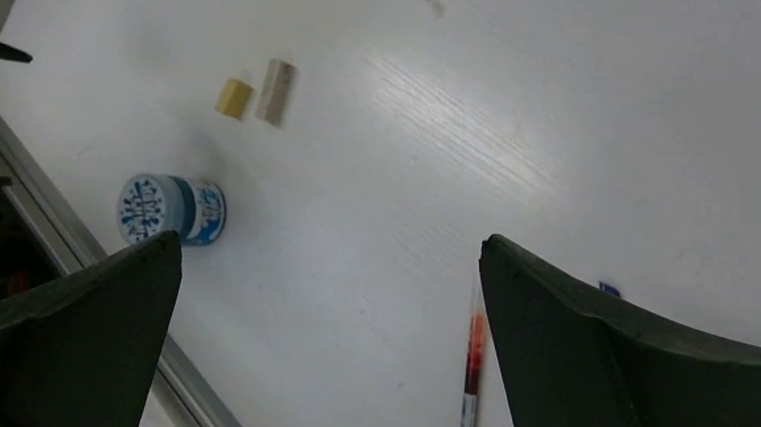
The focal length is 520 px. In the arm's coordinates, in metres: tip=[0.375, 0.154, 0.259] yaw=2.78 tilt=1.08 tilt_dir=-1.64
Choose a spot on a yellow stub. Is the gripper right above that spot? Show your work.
Yellow stub: pixel (233, 101)
Where the gripper would land: (505, 248)
Gap right in the picture ≈ -0.231 m
Gap up in the picture ≈ 0.131 m
Picture right, in the arm's axes = (cos(yaw), sin(yaw)) = (cos(2.78), sin(2.78)) = (-0.935, 0.354)
Picture up, in the arm's axes = (-sin(yaw), cos(yaw)) = (-0.354, -0.935)
Move = gap right × picture right + gap up × picture up = -0.231 × (-0.935, 0.354) + 0.131 × (-0.354, -0.935) = (0.170, -0.204) m
Target = tip + move = (0.375, 0.154) + (0.170, -0.204) = (0.545, -0.050) m
Length of the move = √(0.170² + (-0.204)²) = 0.266 m
Lined up (within 0.02 m)? 0.266 ≥ 0.02, so no
